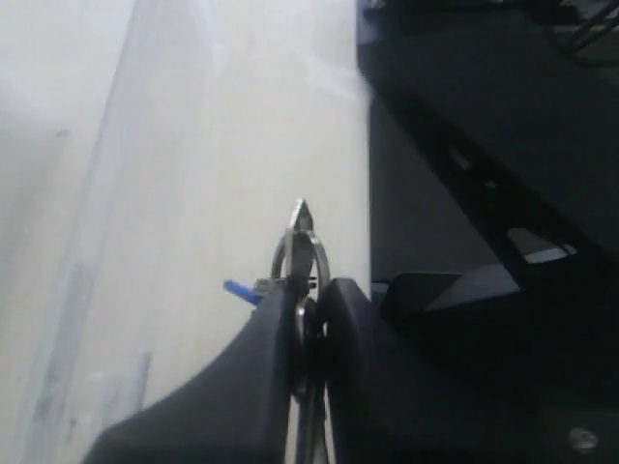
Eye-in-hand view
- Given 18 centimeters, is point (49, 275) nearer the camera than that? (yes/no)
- No.
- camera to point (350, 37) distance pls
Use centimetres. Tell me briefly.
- From the viewpoint of this photo, point (350, 37) is 31.6 centimeters away.
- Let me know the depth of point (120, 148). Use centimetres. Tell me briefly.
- In this image, the depth of point (120, 148) is roughly 30.3 centimeters.
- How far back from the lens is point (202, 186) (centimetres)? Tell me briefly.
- Along the camera's viewing axis, point (202, 186) is 28.3 centimeters out.
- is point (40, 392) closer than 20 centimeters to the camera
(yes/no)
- No.
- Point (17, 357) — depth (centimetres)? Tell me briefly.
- The range from the camera to point (17, 357) is 25.5 centimeters.
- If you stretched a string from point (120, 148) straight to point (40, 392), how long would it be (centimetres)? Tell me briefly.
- The estimated distance from point (40, 392) to point (120, 148) is 14.6 centimeters.
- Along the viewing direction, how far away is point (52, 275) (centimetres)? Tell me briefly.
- The distance from the camera to point (52, 275) is 27.2 centimeters.
